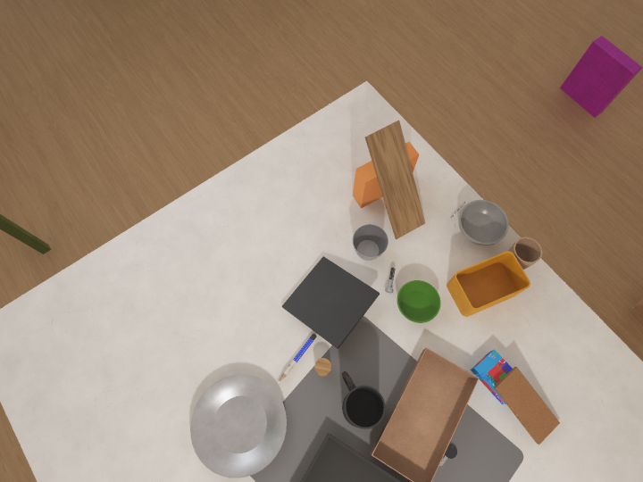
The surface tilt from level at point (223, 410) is 1°.
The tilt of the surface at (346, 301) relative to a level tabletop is 12°.
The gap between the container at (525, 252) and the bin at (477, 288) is 0.6 cm.
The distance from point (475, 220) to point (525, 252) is 12.8 cm.
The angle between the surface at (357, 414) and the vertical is 90°.
